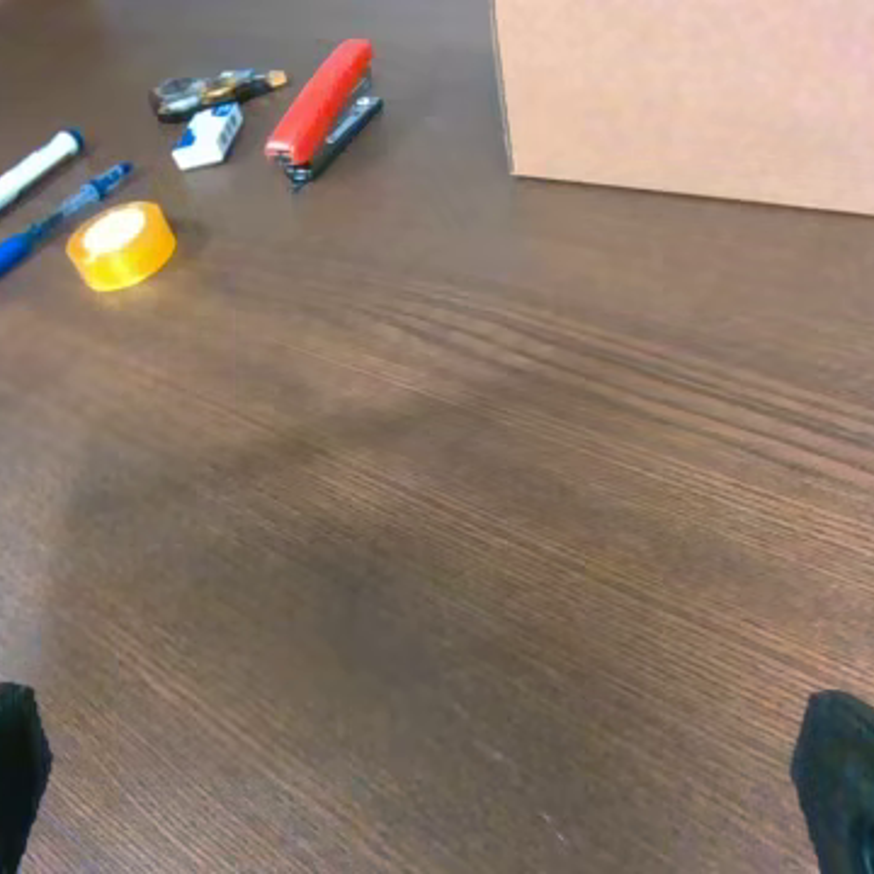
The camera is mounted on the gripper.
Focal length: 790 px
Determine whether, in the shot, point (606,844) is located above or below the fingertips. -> Below.
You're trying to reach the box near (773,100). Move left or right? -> Right.
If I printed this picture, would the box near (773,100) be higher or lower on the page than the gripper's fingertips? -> Higher.
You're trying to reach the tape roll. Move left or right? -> Left.
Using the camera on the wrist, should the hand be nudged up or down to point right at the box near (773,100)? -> Up.
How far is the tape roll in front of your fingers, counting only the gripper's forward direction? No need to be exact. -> Approximately 35 cm.
